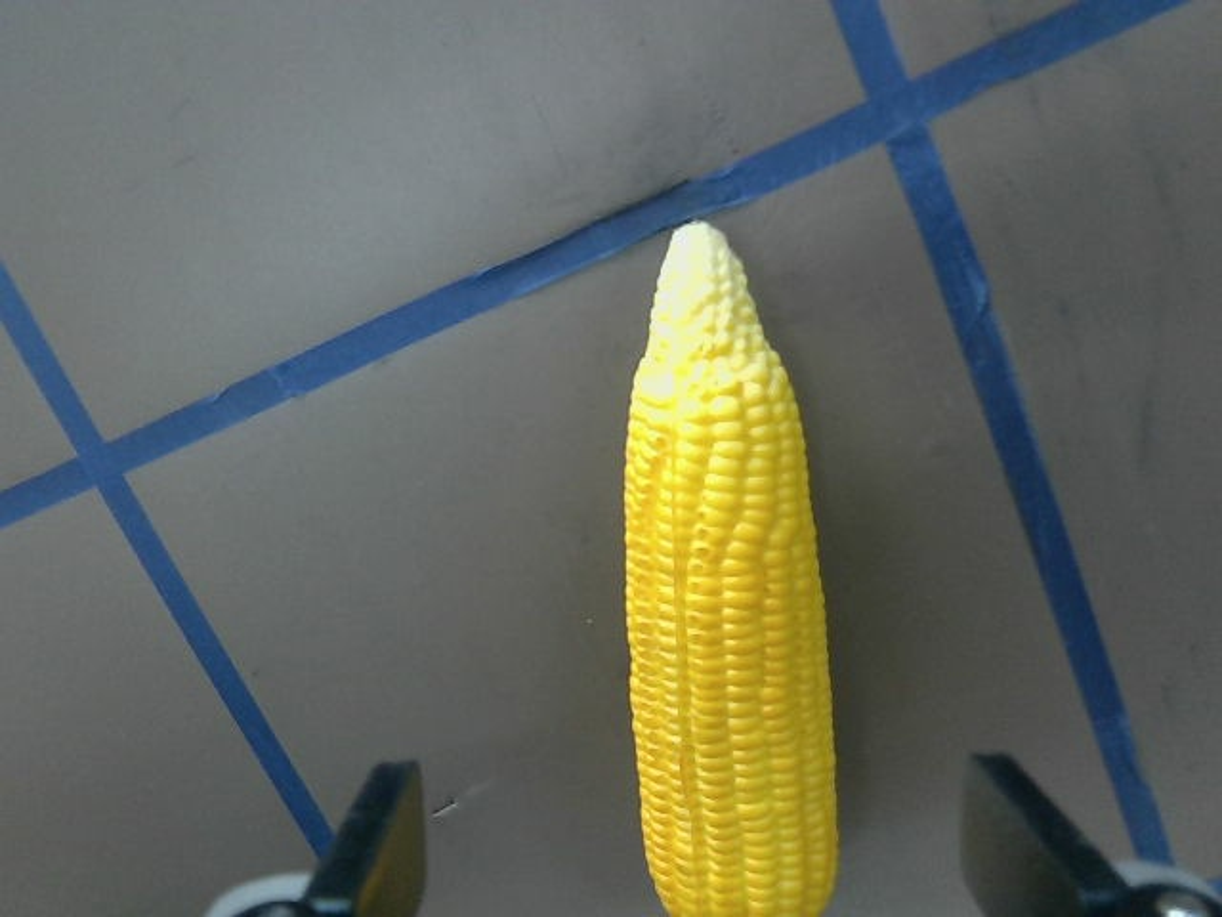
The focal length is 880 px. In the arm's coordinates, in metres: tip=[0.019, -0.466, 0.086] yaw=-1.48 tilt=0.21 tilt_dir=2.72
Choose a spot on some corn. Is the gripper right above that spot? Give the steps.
Corn: pixel (728, 640)
Where the gripper would land: (690, 653)
Error right in the picture: about 0.009 m
Error up in the picture: about 0.003 m
Picture right, in the arm's axes = (cos(yaw), sin(yaw)) = (cos(-1.48), sin(-1.48)) = (0.091, -0.996)
Picture up, in the arm's axes = (-sin(yaw), cos(yaw)) = (0.996, 0.091)
Move = error right * picture right + error up * picture up = 0.009 * (0.091, -0.996) + 0.003 * (0.996, 0.091) = (0.004, -0.009) m
New position = tip + move = (0.019, -0.466) + (0.004, -0.009) = (0.023, -0.475) m
Length of the move = sqrt(0.004^2 + (-0.009)^2) = 0.010 m
Lined up (within 0.02 m)? 0.010 < 0.02, so yes
